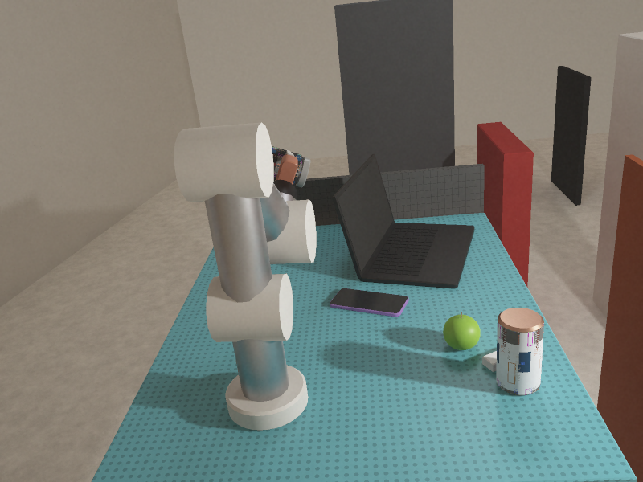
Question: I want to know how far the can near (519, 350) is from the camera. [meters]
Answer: 0.9

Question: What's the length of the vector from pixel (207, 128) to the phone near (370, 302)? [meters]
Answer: 0.6

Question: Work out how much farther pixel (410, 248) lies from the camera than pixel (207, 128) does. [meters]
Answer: 0.6

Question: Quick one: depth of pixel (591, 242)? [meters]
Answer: 3.4

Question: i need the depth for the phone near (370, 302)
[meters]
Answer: 1.2

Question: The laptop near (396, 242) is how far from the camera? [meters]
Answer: 1.4

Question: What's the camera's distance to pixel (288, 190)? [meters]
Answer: 1.0

